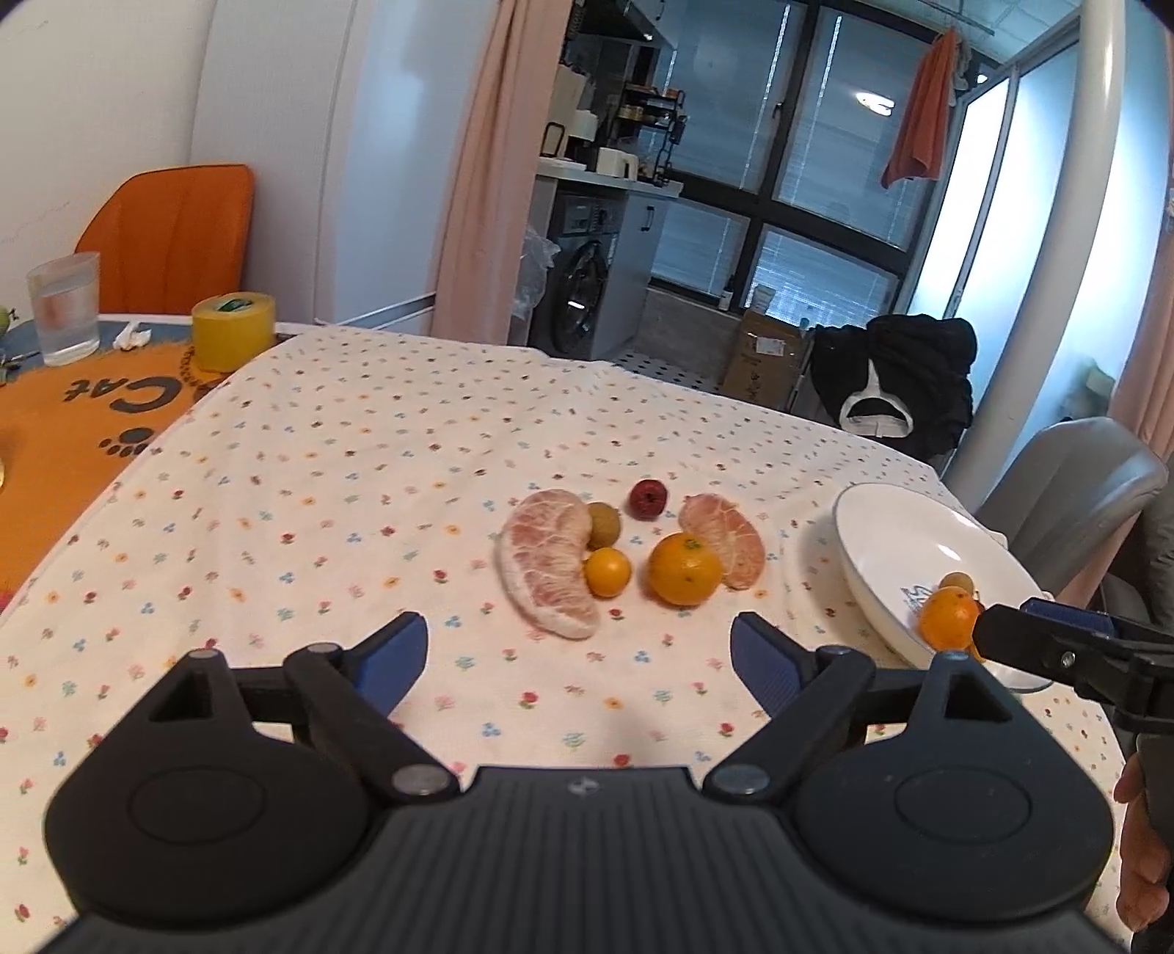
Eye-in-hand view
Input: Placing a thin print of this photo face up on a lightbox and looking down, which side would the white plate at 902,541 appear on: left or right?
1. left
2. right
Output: 2
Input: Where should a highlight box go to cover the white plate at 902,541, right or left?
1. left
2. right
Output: 2
